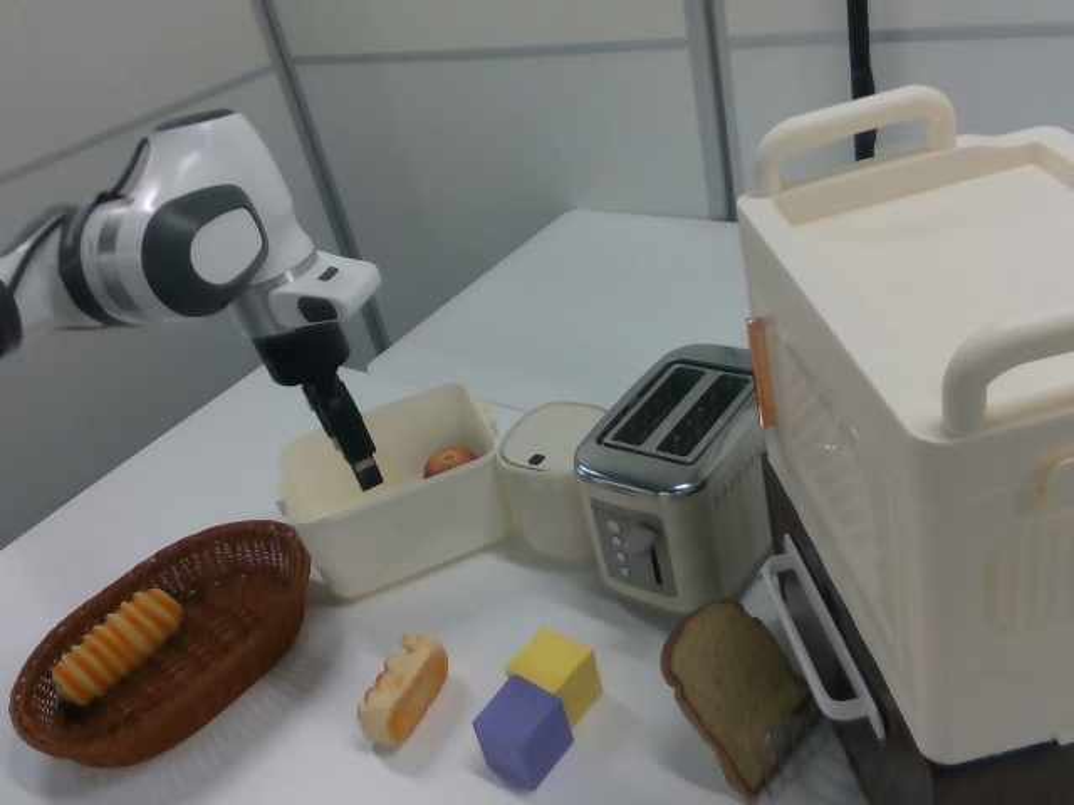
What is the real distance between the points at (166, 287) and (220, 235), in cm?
5.6
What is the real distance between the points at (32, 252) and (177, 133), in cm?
14.0
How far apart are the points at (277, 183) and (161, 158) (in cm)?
9.2
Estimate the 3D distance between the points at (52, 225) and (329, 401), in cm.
25.3
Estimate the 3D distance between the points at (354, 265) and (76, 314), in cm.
21.8
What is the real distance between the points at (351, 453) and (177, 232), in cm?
24.8
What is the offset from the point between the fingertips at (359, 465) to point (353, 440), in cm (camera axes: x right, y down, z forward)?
-1.3, -2.3, 3.6
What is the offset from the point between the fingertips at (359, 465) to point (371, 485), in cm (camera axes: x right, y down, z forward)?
1.9, 1.5, -5.0
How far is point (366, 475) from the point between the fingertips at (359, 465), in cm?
6.0
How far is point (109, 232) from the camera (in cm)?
73.4
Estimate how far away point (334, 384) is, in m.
0.888
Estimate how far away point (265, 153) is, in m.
0.810
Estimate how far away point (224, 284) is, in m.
0.751
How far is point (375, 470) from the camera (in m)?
0.914
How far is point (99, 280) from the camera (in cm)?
74.3
